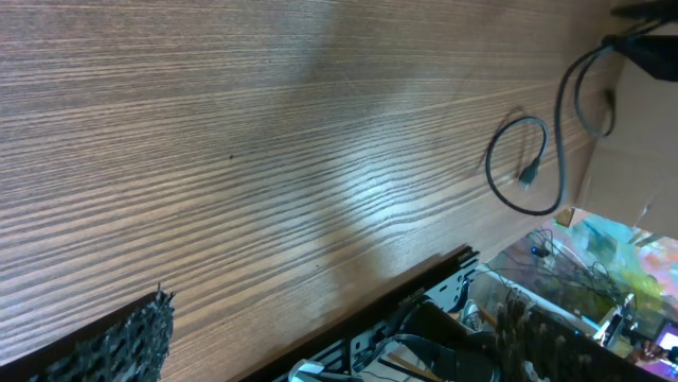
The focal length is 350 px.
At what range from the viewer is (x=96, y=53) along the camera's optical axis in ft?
0.587

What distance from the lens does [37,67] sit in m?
0.168

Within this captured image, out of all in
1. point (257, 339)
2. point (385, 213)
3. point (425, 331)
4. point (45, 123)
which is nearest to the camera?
point (45, 123)

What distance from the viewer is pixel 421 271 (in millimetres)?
459

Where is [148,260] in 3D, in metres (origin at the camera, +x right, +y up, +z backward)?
(-0.132, -0.047, -0.236)

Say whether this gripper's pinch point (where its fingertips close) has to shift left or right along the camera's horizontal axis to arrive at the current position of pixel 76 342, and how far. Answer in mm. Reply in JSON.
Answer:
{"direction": "left", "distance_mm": 49}

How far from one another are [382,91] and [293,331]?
0.826 feet

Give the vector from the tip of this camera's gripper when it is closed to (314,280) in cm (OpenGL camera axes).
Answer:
(-2.5, -5.4, -24.7)

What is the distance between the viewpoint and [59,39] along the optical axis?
16.9 centimetres

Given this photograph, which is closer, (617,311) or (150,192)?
(150,192)

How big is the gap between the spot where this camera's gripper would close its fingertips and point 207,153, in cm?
17.4

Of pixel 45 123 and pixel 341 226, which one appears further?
pixel 341 226

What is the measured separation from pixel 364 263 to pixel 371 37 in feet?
0.750

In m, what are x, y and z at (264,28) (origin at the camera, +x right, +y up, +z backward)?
(-0.050, 0.108, -0.224)

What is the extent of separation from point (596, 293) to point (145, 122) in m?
2.601

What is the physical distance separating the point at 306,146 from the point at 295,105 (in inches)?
1.40

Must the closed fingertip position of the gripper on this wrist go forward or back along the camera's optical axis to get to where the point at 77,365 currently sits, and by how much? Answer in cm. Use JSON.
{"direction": "back", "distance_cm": 3.2}

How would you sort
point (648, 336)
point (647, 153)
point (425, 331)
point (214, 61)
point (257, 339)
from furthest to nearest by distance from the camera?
point (648, 336)
point (647, 153)
point (425, 331)
point (257, 339)
point (214, 61)

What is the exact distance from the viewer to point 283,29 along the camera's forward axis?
23.2 cm

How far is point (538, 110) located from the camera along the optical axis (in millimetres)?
486

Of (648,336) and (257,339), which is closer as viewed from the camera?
(257,339)

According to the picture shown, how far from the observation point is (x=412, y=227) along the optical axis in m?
0.409

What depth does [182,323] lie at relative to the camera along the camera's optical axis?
27.0 centimetres

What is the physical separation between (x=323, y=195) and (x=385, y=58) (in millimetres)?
129

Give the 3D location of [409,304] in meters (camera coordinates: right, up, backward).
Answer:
(0.084, -0.135, -0.415)

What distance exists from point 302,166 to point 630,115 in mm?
667

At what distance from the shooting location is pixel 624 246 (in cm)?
193.0
